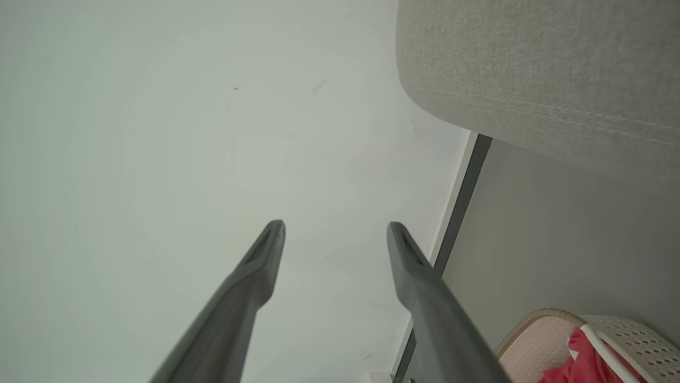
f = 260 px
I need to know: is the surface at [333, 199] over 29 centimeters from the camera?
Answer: yep
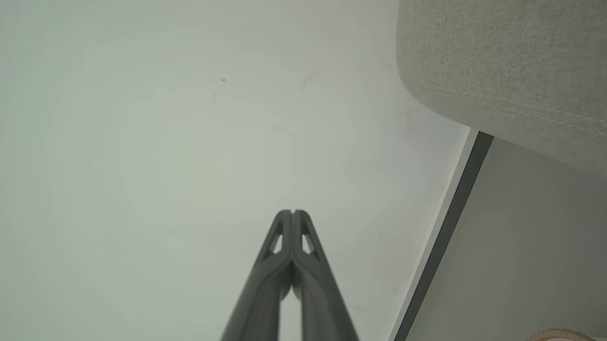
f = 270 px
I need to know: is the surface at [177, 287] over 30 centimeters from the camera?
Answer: yep
